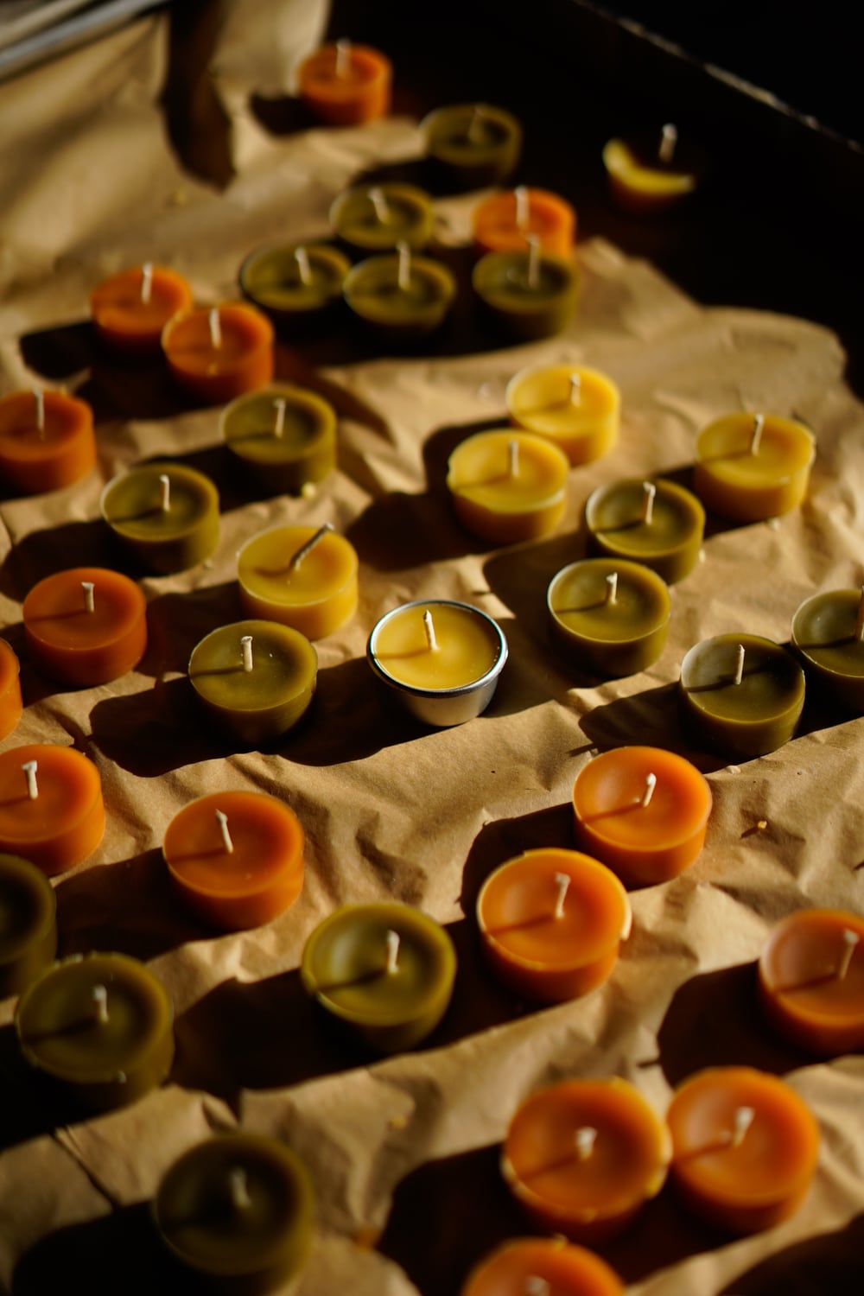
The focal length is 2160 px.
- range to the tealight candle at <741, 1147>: 51.0 cm.
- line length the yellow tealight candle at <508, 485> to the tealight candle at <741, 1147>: 23.9 cm.
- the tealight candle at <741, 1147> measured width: 4.0 cm.
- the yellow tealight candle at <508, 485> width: 3.8 cm.
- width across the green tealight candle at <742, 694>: 3.7 cm.
